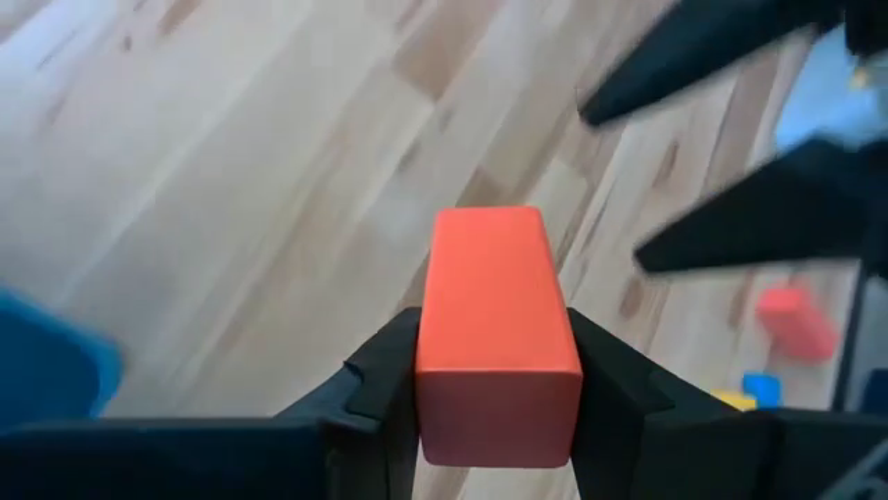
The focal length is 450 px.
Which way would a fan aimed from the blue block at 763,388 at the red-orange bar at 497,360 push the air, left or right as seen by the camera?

Left

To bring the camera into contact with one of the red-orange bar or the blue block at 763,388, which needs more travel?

The blue block

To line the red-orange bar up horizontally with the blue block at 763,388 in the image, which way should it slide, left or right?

Right

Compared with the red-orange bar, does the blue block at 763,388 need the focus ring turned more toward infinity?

Yes

